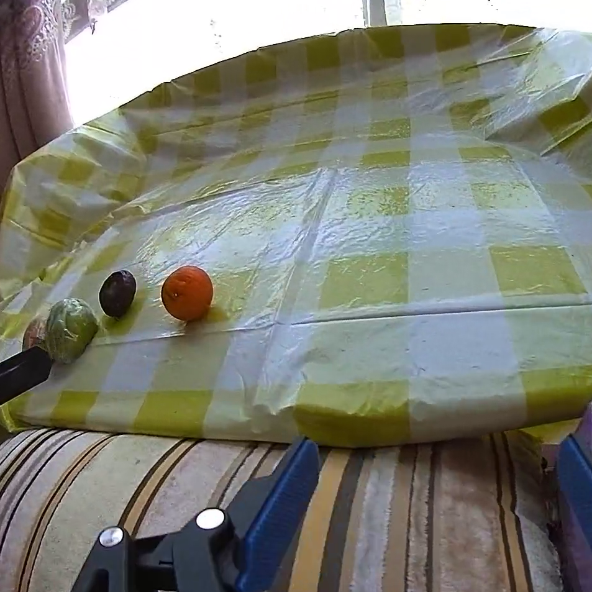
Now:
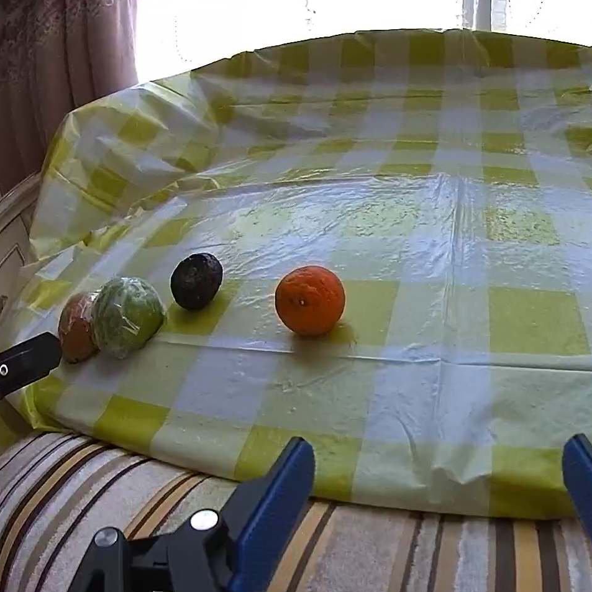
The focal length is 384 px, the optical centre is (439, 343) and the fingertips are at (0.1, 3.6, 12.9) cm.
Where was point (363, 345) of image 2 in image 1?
[226, 321]
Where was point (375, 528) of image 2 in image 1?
[216, 454]
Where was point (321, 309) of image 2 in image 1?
[189, 297]
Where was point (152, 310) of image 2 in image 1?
[86, 321]
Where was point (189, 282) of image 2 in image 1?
[110, 294]
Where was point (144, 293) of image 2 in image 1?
[79, 308]
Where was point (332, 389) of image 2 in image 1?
[199, 357]
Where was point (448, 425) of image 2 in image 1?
[271, 372]
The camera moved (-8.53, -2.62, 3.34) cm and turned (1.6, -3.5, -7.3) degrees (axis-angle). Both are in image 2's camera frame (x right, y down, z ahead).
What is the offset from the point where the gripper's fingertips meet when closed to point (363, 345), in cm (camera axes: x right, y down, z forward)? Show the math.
In image 1: (226, 321)
Lens distortion: too large to triangulate
Depth ≈ 20.4 cm
Right of the camera = (x - centre x) × depth / focal length = (363 - 439) × 20.4 / 384 = -4.0 cm
Down from the camera = (y - centre y) × depth / focal length = (345 - 343) × 20.4 / 384 = 0.1 cm
Offset = (right, down, depth) - fingertips = (-4.0, 0.1, 20.4) - (0.1, 3.6, 12.9) = (-4.1, -3.5, 7.5) cm
If I closed now, would that point be between the fingertips? no
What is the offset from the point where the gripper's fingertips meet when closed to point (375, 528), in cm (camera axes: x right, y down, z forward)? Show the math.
In image 1: (216, 454)
Lens distortion: too large to triangulate
Depth ≈ 13.7 cm
Right of the camera ≈ -2.5 cm
Down from the camera ≈ 7.3 cm
Offset = (right, down, depth) - fingertips = (-2.5, 7.3, 13.7) - (0.1, 3.6, 12.9) = (-2.6, 3.7, 0.8) cm
If I closed now, would that point be between the fingertips? no
